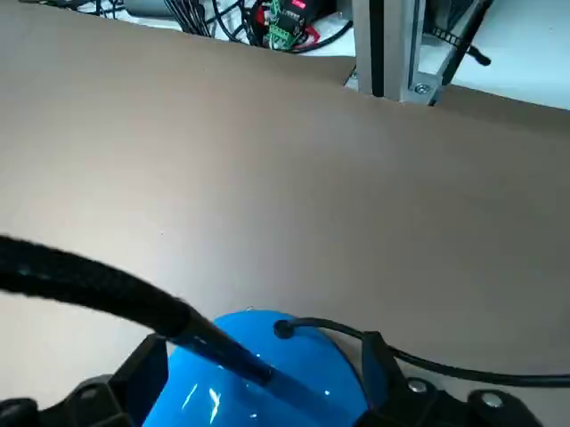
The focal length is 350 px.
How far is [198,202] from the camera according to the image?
0.962 feet

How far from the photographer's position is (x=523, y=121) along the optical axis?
256 mm

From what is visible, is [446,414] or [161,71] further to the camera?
[161,71]

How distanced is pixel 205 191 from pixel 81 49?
0.349 meters

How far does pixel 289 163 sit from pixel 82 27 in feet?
1.450

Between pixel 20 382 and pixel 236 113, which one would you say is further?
pixel 236 113

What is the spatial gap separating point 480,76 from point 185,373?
0.327 metres

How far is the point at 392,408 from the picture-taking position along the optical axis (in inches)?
3.50

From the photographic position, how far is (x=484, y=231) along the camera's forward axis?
224 millimetres

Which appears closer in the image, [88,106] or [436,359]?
[436,359]

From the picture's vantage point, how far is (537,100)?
27.0 cm

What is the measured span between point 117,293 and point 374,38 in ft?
0.824

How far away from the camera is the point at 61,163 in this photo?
1.190 ft

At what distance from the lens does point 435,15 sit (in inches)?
11.27

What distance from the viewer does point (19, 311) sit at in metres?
0.281

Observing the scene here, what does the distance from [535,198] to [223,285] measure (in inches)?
8.68

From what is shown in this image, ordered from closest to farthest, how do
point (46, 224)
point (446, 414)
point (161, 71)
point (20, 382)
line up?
point (446, 414)
point (20, 382)
point (46, 224)
point (161, 71)

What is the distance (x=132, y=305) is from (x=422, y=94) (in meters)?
0.285

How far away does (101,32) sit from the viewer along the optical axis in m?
0.484

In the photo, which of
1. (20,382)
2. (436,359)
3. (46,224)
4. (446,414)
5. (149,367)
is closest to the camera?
(446,414)

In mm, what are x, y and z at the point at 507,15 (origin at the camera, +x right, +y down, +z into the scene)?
(211, -191, 326)

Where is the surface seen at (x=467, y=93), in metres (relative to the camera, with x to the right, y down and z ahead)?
(0.148, -0.099, 0.280)

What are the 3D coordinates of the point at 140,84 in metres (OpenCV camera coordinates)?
(-0.170, -0.153, 0.399)
